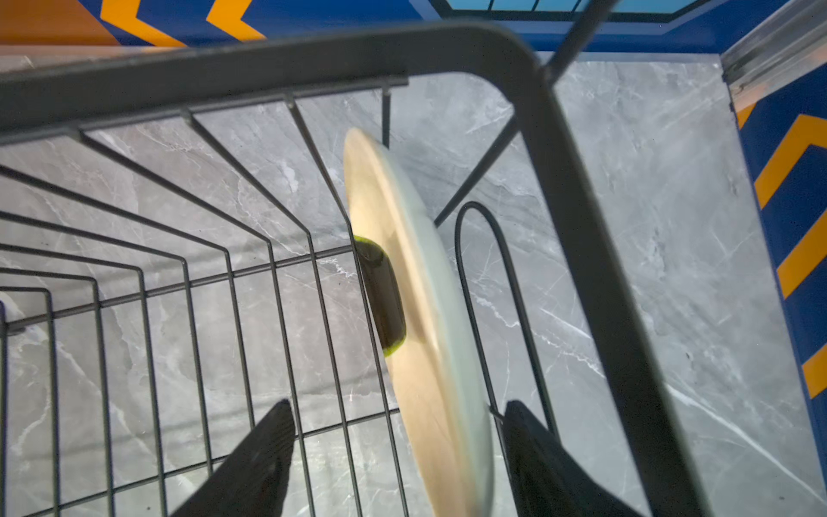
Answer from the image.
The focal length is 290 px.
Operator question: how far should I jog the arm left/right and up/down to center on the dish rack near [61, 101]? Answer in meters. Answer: Left by 0.077 m, up by 0.086 m
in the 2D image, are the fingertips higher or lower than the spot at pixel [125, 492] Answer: Higher
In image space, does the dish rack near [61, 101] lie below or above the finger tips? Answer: Above
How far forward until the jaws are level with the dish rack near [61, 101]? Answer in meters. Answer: Approx. 0.013 m
